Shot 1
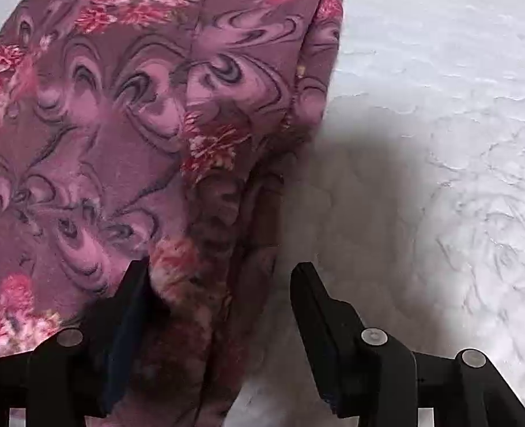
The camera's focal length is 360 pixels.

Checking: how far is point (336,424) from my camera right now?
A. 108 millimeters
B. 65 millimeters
A
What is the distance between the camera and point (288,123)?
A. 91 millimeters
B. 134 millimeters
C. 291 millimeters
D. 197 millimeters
B
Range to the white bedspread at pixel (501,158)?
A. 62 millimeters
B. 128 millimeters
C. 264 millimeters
B
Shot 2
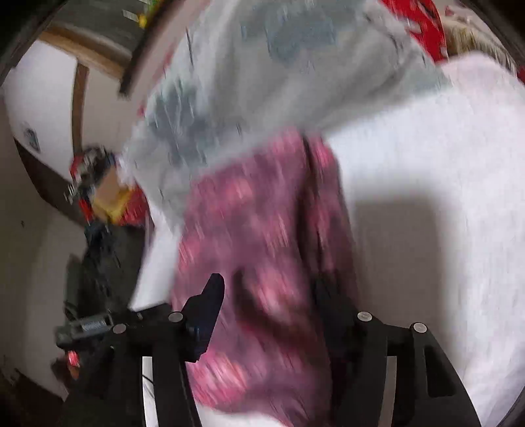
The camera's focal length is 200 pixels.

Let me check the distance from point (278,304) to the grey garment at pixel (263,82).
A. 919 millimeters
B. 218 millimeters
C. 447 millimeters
B
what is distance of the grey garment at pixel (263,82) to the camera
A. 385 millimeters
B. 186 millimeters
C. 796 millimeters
B
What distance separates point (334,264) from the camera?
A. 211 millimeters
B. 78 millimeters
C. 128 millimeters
C
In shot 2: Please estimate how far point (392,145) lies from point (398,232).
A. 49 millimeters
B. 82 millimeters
B
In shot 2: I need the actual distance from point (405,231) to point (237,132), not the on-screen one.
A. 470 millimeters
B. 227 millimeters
B
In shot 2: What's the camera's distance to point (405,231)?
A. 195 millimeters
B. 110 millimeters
B
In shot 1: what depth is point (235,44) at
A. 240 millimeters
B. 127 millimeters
B
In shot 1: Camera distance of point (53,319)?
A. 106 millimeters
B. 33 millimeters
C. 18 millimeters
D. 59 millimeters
A
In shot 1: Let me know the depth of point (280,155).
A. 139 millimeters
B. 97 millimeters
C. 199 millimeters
A
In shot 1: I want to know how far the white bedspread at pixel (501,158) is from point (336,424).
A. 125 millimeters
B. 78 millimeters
A
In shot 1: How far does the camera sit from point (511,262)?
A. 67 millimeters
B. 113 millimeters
B
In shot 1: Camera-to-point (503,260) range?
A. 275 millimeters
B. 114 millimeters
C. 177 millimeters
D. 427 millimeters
B
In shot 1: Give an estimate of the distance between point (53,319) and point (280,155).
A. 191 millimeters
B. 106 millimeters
B
